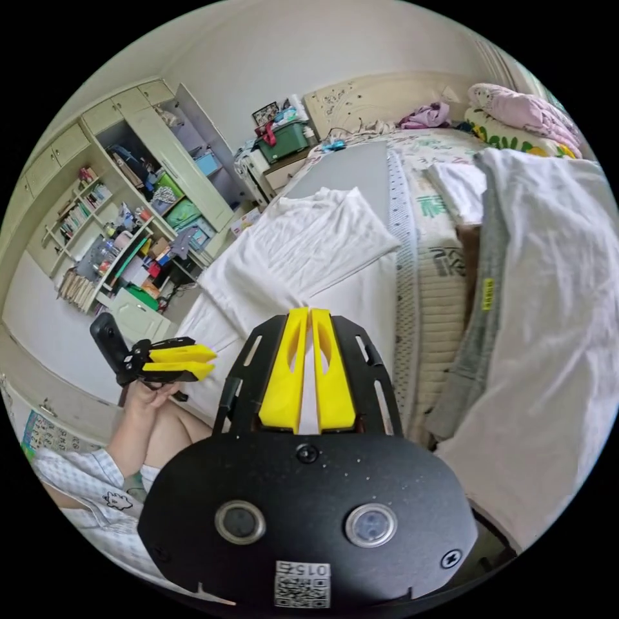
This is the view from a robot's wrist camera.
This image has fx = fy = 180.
Query: What's the depth to the spot at pixel <314, 267>?
Result: 36.2 cm
Query: How far is the spot at pixel <222, 247> from me, looking through this camera?
Result: 219.8 cm
Query: Which sits closer to the camera, the spot at pixel <291, 229> or the spot at pixel <364, 245>, in this frame?
Result: The spot at pixel <364, 245>
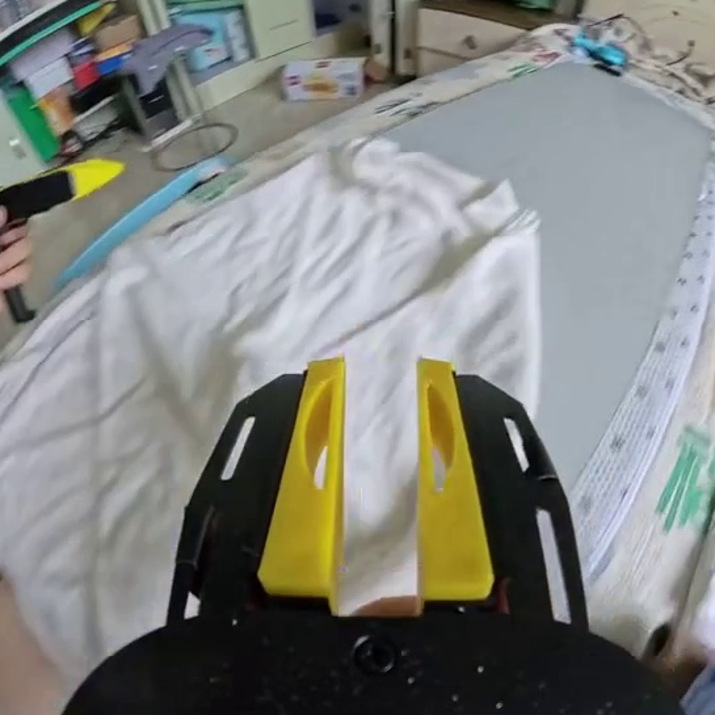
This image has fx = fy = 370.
Query: What's the depth to the spot at pixel <598, 322>?
Result: 33.1 cm
Query: How far is the spot at pixel <644, 475> from me, looking through this camera?
Result: 25.5 cm
Query: Which sits closer to the camera, the spot at pixel <575, 284> or the spot at pixel <677, 600>, in this frame?
Result: The spot at pixel <677, 600>
